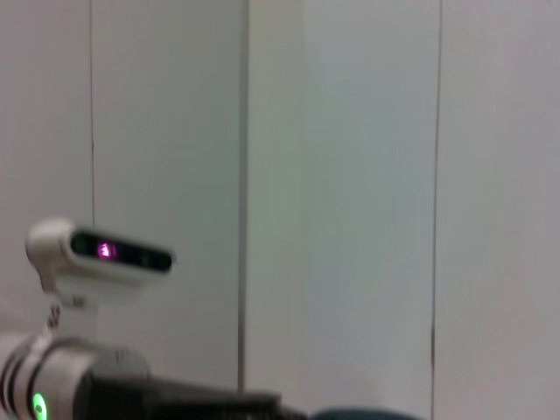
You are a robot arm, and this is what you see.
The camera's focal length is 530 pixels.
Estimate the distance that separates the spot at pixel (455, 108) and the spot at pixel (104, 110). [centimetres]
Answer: 83.8 cm
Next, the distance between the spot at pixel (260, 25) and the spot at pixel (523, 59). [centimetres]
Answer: 71.9 cm
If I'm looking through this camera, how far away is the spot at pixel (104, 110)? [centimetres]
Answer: 114.5 cm
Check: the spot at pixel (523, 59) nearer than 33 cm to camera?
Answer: No
